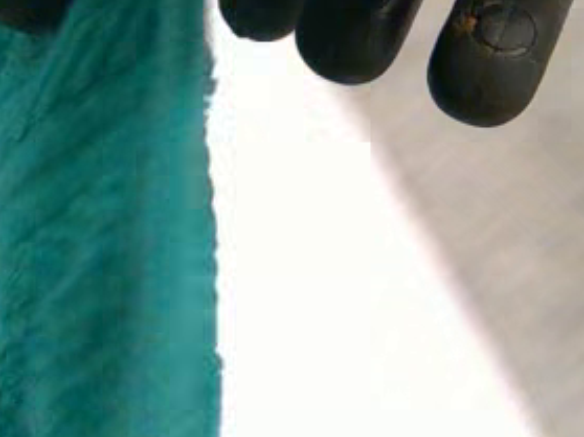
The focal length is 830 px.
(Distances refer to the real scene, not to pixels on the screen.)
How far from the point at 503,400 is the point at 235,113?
1.122ft

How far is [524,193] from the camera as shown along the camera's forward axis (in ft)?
2.255

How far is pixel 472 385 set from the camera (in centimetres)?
70.5

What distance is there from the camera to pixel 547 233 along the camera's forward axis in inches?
27.11

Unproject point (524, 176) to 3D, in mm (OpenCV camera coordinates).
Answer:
(187, -35, 683)

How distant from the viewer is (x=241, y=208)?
562 mm

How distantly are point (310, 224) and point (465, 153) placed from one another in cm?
16.7

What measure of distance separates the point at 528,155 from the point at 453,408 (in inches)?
8.13

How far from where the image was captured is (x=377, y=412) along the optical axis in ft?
1.908

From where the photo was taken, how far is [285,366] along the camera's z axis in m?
0.526

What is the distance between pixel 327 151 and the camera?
68.5 centimetres

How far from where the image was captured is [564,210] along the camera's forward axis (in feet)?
2.220

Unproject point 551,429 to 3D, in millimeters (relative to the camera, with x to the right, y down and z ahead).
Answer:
(214, 173, 733)

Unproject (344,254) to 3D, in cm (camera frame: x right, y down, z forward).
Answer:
(3.8, 2.5, 63.7)

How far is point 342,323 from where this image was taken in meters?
0.595
